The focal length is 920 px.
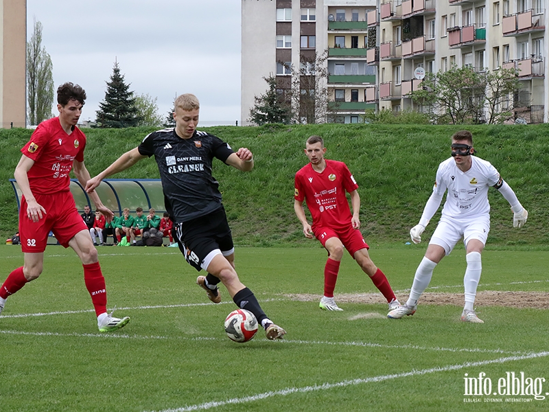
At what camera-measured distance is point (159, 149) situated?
8277 millimetres

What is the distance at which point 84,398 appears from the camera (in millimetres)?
5498

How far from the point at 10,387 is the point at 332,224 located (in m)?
5.91

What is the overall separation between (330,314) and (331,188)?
5.54ft

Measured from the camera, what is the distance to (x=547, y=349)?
24.4ft

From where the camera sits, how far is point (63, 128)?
888 cm

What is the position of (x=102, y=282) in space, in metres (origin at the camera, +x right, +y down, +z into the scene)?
(-1.68, 0.75, 8.98)

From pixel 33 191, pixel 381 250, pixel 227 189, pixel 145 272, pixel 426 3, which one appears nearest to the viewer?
pixel 33 191

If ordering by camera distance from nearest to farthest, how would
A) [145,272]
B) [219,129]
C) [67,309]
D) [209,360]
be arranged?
[209,360] → [67,309] → [145,272] → [219,129]

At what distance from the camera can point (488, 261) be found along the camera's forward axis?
72.9ft

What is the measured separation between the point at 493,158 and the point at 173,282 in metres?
27.2

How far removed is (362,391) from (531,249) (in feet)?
81.0

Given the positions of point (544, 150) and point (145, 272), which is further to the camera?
point (544, 150)

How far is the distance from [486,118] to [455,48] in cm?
878

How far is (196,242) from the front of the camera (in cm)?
801

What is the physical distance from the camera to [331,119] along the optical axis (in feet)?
242

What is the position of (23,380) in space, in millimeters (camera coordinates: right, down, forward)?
(-1668, 1157, 6102)

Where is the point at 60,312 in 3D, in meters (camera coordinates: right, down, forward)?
(-2.42, 1.20, 10.37)

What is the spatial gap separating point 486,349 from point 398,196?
30.1 metres

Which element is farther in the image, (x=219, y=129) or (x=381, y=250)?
(x=219, y=129)

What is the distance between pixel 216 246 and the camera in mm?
8041

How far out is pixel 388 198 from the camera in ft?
121

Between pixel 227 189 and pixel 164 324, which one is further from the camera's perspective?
pixel 227 189
